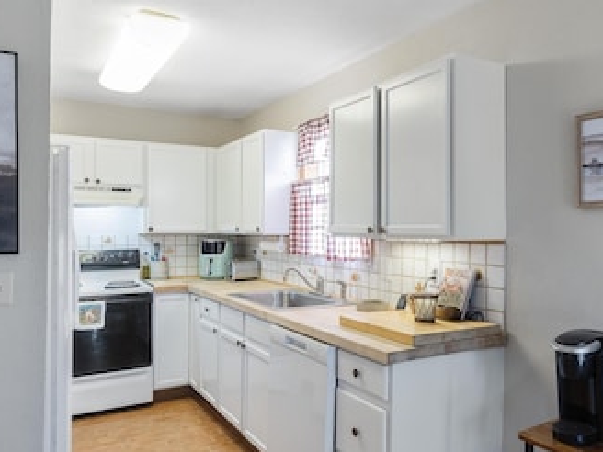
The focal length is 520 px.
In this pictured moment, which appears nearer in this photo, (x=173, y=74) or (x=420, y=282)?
(x=420, y=282)

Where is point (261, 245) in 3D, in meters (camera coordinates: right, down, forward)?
(-0.32, 0.17, 4.60)

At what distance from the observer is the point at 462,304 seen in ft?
7.49

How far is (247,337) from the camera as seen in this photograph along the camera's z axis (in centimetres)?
313

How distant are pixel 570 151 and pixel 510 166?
29 centimetres

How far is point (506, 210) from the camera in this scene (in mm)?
2161

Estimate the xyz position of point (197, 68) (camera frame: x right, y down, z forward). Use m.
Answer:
(-0.66, -1.04, 3.54)

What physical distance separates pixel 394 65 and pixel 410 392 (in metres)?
1.81

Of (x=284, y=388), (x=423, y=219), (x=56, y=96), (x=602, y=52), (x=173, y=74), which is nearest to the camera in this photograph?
(x=602, y=52)

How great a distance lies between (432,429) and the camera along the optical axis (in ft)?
6.61

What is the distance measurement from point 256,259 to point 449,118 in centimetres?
289

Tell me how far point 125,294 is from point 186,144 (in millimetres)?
1617

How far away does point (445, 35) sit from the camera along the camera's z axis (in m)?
2.53

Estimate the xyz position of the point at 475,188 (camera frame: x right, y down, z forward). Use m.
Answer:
(0.73, -0.16, 2.11)

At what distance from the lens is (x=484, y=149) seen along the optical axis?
2133 millimetres

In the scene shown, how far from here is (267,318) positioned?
9.23 ft

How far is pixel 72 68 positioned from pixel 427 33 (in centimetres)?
236

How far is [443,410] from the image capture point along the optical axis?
6.69 feet

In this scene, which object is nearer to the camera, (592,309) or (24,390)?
(592,309)

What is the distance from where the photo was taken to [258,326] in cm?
298

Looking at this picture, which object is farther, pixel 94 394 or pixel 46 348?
pixel 94 394

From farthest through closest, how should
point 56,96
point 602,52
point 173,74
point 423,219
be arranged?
point 56,96 → point 173,74 → point 423,219 → point 602,52

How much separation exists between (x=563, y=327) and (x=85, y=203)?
3.68 m
